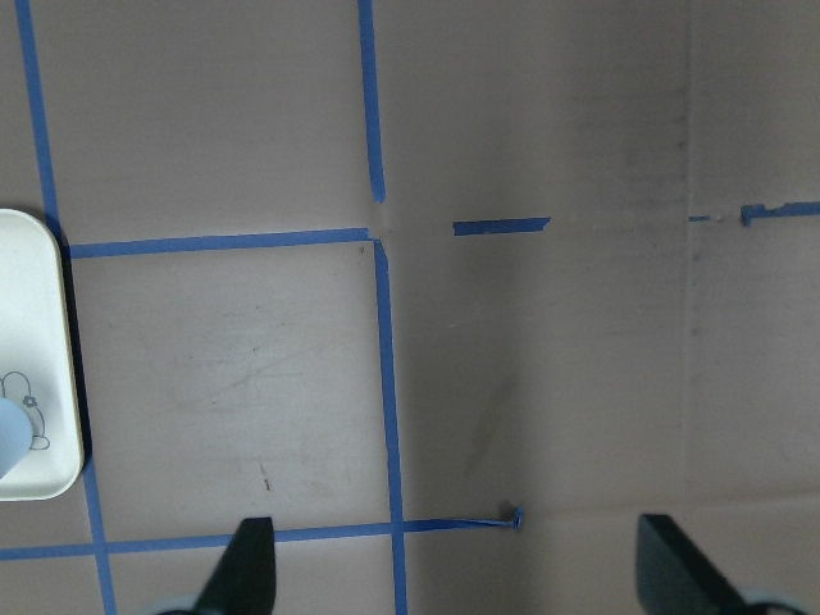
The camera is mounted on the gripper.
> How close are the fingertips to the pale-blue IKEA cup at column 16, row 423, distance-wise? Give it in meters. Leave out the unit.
0.424
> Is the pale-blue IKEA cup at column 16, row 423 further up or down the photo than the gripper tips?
up
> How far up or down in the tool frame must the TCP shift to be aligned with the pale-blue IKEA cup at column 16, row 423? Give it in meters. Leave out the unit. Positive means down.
0.058
